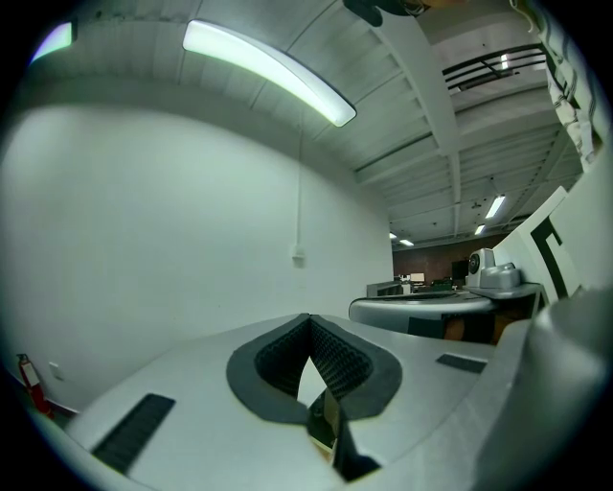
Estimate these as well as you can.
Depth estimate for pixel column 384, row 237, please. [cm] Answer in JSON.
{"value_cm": 217.1}
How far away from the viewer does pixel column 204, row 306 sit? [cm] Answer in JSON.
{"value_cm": 64.5}
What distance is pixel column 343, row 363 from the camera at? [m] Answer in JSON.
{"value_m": 0.066}
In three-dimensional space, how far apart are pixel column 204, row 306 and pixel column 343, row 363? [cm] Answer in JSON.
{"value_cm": 85.7}
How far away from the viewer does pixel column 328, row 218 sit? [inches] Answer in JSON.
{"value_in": 53.4}
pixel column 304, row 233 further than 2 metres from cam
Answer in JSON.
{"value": false}
